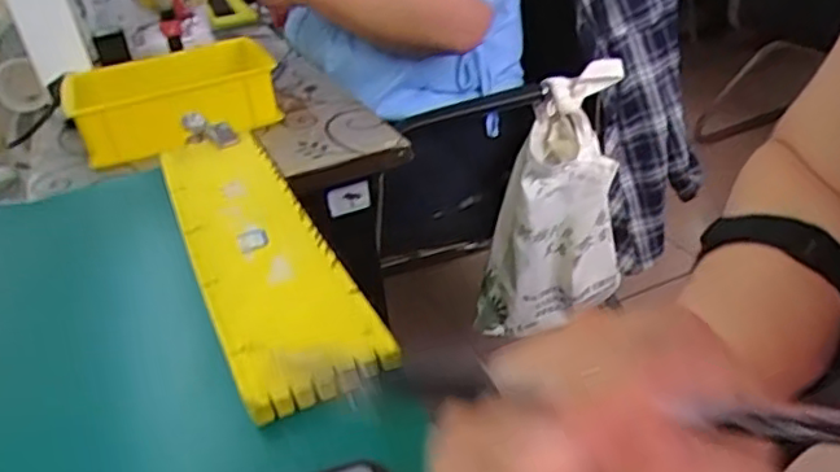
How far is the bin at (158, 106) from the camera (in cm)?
90.2
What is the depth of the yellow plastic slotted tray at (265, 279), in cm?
48.5
